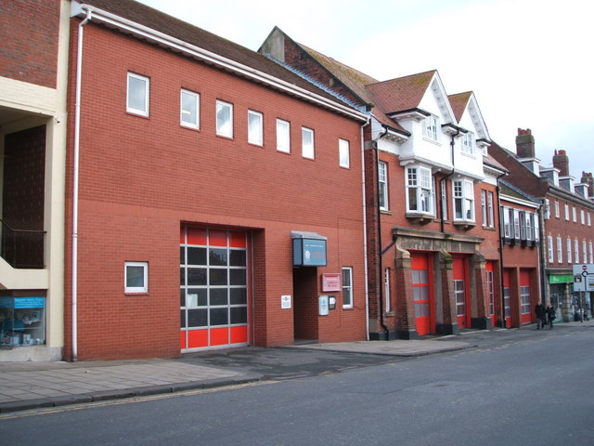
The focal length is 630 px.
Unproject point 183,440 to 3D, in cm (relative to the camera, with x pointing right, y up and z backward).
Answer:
(-127, -244, -701)

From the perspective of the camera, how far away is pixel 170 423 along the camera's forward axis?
7.96 metres

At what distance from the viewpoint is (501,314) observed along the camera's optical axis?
33719mm

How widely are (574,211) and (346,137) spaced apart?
3450 cm

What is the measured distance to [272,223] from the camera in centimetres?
1900

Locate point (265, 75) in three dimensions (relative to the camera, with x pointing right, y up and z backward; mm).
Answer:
(-931, 4407, -18766)

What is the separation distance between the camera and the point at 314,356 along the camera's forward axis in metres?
16.9

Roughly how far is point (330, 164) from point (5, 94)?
38.0ft

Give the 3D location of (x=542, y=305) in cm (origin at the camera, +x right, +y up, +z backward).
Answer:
(1408, -471, -3594)

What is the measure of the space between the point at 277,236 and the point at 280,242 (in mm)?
241

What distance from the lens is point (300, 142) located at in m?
20.5

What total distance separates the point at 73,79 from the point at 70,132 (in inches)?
46.9

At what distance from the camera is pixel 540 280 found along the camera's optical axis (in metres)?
40.2

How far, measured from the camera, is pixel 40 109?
13.4m

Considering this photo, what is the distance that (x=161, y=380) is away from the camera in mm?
11336

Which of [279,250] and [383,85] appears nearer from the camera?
[279,250]

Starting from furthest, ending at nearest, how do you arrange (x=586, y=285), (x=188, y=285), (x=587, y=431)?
(x=586, y=285)
(x=188, y=285)
(x=587, y=431)

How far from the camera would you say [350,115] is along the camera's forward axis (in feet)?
75.0

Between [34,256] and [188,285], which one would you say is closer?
[34,256]

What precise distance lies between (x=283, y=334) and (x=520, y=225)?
23.7m

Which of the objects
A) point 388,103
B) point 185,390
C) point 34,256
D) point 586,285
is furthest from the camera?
point 586,285

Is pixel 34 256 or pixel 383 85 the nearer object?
pixel 34 256

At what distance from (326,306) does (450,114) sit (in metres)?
11.8
